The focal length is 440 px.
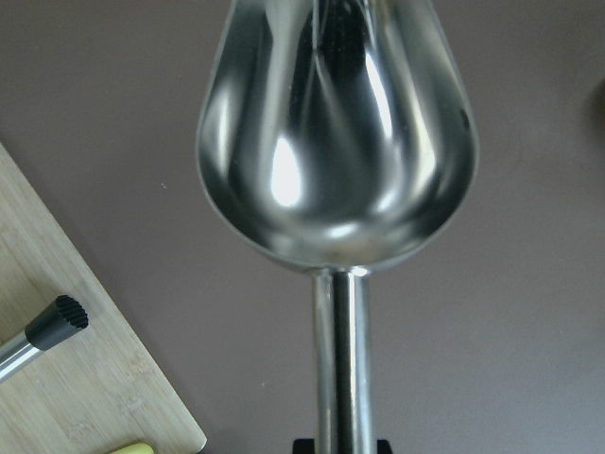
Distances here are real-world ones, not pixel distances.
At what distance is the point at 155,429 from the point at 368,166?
0.32 metres

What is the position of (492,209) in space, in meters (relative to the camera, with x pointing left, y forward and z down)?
(-0.166, 0.383, -0.014)

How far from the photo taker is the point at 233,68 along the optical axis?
156 mm

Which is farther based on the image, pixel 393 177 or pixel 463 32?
pixel 463 32

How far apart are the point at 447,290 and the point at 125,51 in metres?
0.35

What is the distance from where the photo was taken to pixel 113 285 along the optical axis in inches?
14.66

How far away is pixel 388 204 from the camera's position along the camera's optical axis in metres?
0.14

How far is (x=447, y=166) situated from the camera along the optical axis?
0.15m

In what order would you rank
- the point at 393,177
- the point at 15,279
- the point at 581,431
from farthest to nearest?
the point at 581,431 → the point at 15,279 → the point at 393,177

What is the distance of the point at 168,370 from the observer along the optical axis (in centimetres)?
37.2

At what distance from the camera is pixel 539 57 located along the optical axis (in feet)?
1.27

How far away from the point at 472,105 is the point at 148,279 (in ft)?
1.05

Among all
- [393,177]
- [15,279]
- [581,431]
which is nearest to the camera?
[393,177]

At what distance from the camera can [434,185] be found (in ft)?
0.48

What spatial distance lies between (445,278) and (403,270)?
0.125 ft

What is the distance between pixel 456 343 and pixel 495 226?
0.355 ft

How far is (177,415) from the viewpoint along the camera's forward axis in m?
0.36

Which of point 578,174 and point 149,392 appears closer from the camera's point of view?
point 149,392

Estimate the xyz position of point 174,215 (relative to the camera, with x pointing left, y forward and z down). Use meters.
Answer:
(0.111, 0.375, -0.009)

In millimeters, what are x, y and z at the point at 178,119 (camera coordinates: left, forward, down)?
(108, 377, -91)

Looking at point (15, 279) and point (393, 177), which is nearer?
point (393, 177)

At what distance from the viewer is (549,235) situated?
384 millimetres

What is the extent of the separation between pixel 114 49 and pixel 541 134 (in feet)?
1.25
